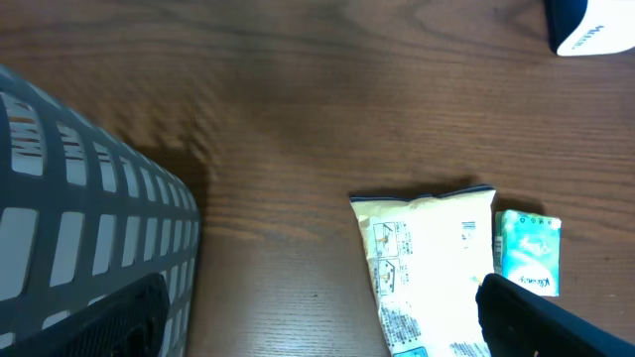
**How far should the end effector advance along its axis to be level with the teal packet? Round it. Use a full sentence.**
The teal packet lies ahead of the gripper tips, along the gripper axis, by 18 cm.

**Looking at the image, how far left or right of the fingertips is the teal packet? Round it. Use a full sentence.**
The left-right offset of the teal packet with respect to the end effector is 19 cm to the right.

